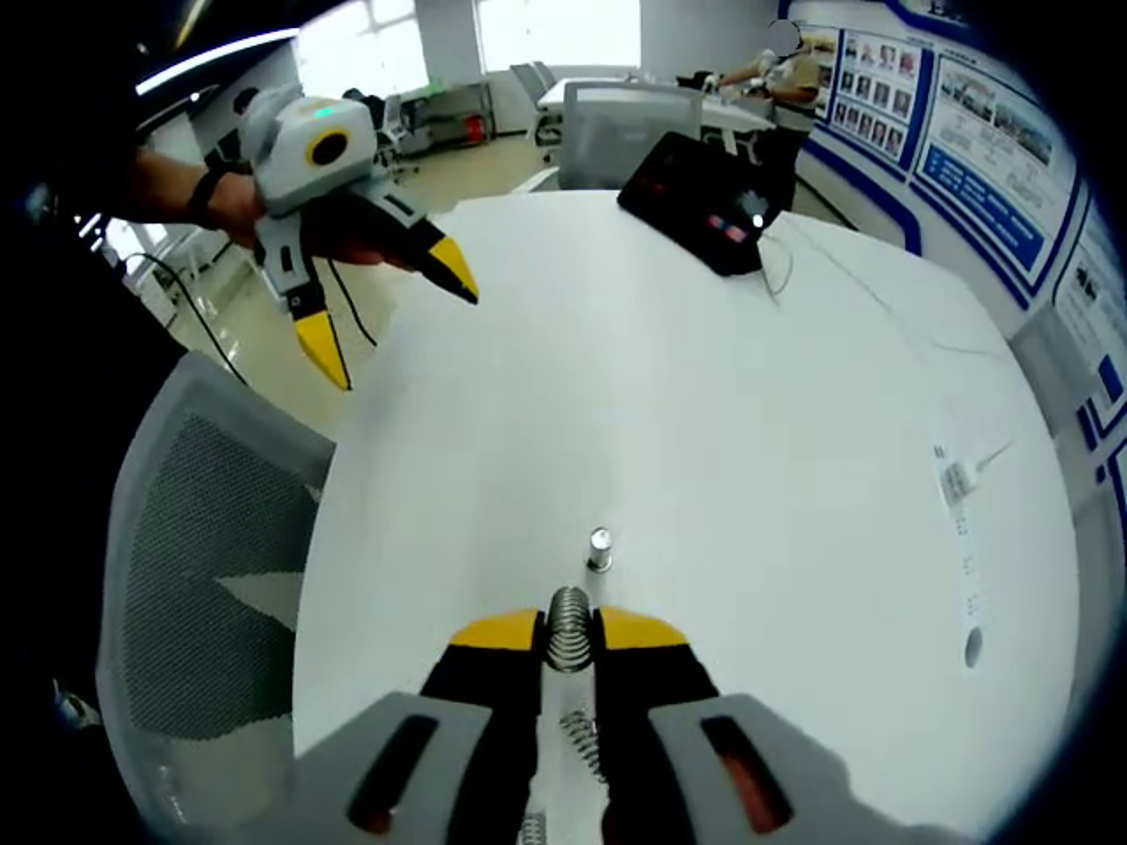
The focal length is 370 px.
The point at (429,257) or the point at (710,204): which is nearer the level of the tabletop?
The point at (710,204).
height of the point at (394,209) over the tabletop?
15.4 cm.
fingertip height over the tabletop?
9.5 cm.
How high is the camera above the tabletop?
23.4 cm.
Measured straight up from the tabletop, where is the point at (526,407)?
0.0 cm.
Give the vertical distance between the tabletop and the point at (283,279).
15.9 cm.
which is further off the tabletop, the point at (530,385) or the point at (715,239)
The point at (715,239).
